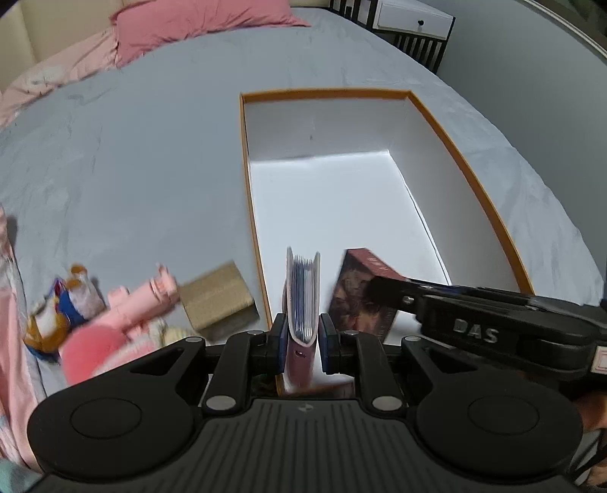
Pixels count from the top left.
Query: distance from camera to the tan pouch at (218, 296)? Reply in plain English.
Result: Measured from the camera, the tan pouch at (218, 296) is 22.7 centimetres away.
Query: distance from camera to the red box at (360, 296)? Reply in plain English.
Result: Measured from the camera, the red box at (360, 296) is 20.0 centimetres away.
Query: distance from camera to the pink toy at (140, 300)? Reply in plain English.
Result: Measured from the camera, the pink toy at (140, 300) is 23.9 centimetres away.
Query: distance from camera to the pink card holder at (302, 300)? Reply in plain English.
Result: Measured from the camera, the pink card holder at (302, 300) is 13.9 centimetres away.
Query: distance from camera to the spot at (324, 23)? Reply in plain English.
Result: Measured from the camera, the spot at (324, 23) is 78.7 centimetres away.
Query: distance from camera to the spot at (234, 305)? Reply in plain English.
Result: Measured from the camera, the spot at (234, 305) is 22.5 centimetres away.
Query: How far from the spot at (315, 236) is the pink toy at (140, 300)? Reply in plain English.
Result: Taking depth into account, the pink toy at (140, 300) and the spot at (315, 236) are 20.1 centimetres apart.
